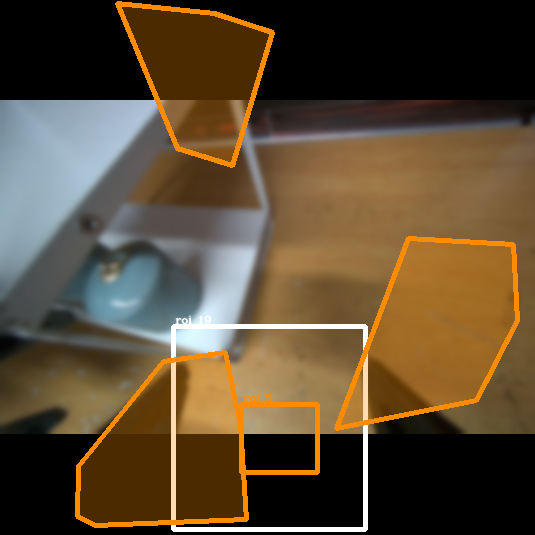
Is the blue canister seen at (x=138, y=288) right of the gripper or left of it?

left

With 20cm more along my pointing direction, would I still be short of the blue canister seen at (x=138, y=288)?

no

